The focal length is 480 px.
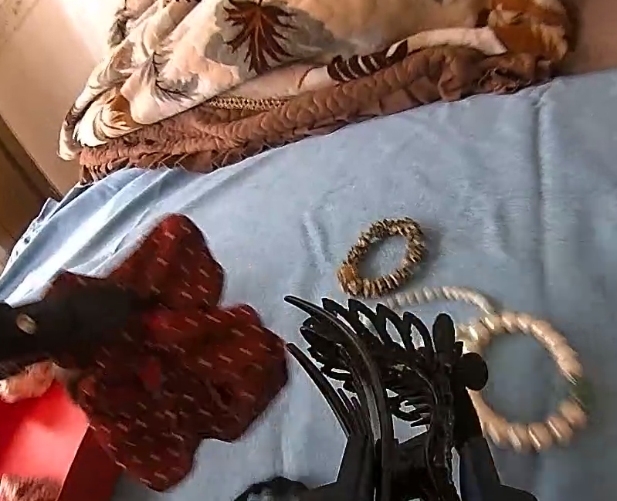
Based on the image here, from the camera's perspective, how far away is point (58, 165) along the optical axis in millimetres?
1255

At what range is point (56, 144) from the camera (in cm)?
121.1

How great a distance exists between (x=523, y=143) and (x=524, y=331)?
0.178 meters

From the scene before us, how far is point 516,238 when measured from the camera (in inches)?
10.06

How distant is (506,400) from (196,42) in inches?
19.24

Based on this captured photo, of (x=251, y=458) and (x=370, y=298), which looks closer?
(x=251, y=458)

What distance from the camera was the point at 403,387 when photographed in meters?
0.131

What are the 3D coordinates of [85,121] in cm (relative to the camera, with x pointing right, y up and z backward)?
(-39.3, 23.0, -73.7)

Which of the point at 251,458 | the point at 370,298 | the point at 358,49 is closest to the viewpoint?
the point at 251,458

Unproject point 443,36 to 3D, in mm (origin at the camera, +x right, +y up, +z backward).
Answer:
(121, 215, -421)

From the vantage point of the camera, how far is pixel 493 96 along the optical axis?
16.28 inches

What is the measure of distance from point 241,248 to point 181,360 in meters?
0.248

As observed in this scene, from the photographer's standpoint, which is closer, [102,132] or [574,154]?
[574,154]

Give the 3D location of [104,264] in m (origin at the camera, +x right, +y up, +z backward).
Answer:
(-0.246, -0.009, -0.532)

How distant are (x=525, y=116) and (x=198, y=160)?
413 mm

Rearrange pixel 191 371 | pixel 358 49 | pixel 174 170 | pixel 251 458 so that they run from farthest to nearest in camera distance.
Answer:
pixel 174 170 > pixel 358 49 > pixel 251 458 > pixel 191 371

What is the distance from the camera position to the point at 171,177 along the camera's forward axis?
0.617 metres

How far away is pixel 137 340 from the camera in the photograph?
152mm

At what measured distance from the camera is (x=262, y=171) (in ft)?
1.669

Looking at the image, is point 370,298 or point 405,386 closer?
point 405,386

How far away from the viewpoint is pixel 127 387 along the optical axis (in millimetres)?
147

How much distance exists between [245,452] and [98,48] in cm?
106.0

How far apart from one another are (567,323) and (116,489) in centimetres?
28.6
